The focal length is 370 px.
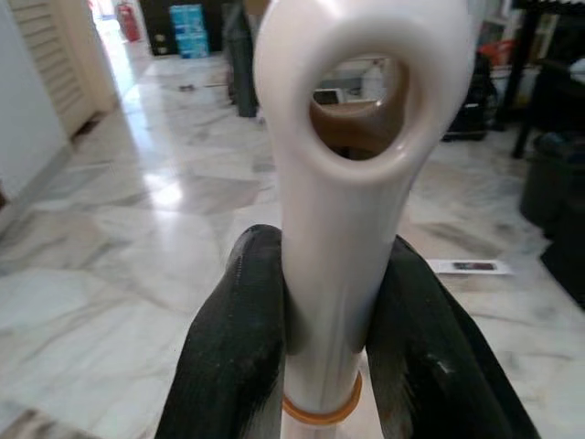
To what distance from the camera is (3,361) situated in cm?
94.9

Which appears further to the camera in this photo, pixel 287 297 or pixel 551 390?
pixel 551 390

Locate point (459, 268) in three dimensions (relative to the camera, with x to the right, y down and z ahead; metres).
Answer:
(0.480, 0.152, 1.111)

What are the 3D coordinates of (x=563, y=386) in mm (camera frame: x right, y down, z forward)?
(598, 381, 844)

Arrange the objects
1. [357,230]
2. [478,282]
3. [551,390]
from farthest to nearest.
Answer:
1. [478,282]
2. [551,390]
3. [357,230]

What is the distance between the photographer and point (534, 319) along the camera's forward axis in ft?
3.198

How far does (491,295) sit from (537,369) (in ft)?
0.729

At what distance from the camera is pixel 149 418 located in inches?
32.65

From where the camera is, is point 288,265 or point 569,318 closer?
point 288,265

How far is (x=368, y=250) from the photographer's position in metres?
0.065

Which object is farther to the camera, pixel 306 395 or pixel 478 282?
pixel 478 282

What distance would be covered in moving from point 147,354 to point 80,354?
0.579 feet

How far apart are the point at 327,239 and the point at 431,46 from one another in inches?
1.65

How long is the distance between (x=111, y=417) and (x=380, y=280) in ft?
3.216

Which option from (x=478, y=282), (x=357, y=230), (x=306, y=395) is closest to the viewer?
(x=357, y=230)

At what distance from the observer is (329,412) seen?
9.9 cm

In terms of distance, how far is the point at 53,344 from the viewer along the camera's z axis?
0.979 metres

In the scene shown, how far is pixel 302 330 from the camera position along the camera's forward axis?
0.076m

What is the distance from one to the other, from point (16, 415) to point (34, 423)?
0.173 feet

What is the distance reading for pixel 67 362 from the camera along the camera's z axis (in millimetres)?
937

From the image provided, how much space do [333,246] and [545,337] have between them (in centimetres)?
110.5

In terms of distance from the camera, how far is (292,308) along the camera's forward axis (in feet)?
0.242

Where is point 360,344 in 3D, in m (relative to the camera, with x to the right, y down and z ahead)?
(0.015, 0.030, 0.087)
